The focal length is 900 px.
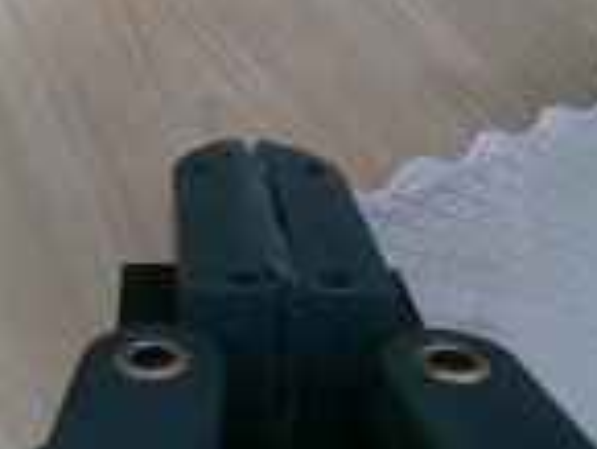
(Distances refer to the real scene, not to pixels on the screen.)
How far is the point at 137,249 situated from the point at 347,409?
0.377ft

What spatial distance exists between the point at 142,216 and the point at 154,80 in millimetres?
41

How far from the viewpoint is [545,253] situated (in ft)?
0.672

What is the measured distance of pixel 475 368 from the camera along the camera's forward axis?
7.6 centimetres

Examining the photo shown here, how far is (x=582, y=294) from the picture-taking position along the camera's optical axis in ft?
0.668

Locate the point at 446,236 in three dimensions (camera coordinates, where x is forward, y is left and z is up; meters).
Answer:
(0.199, -0.031, -0.002)

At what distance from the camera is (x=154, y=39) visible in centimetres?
22.5

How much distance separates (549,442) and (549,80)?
0.191 metres

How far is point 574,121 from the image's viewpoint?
0.222m

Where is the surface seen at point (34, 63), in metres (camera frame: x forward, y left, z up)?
(0.213, 0.065, 0.040)

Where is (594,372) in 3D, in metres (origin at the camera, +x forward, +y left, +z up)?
(0.196, -0.060, -0.030)

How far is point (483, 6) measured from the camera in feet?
0.839

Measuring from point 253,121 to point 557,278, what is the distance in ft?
0.252

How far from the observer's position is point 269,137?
0.703ft

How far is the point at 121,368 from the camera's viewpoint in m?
0.071

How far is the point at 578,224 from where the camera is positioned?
0.210 m

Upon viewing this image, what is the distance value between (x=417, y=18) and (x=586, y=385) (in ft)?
0.352

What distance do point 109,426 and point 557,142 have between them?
0.173m
